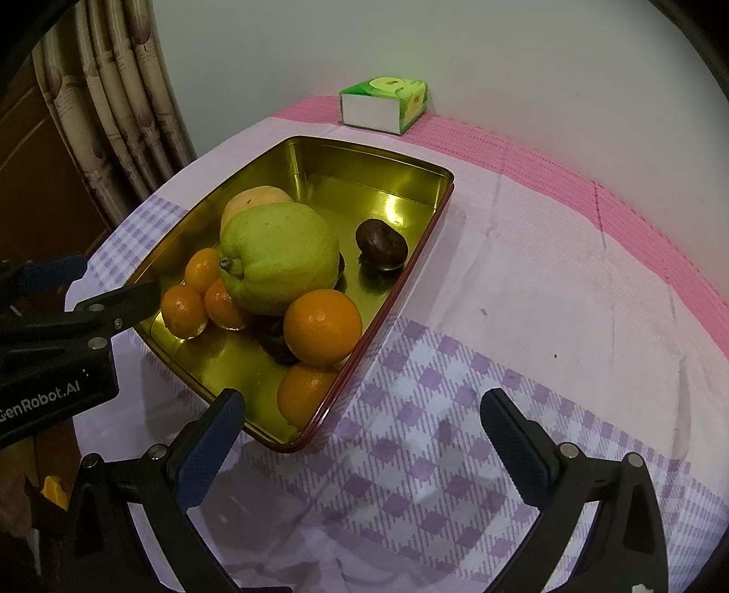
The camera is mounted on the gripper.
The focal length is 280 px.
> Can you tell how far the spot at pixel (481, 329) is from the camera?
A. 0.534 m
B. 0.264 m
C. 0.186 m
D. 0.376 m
C
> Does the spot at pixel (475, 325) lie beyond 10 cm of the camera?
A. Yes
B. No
A
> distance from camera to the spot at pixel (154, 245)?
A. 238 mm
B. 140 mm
A
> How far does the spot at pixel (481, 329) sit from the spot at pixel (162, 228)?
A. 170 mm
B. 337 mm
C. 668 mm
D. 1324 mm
B
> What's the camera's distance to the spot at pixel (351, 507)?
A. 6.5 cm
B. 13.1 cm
B
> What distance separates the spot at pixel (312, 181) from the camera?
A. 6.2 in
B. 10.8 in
B
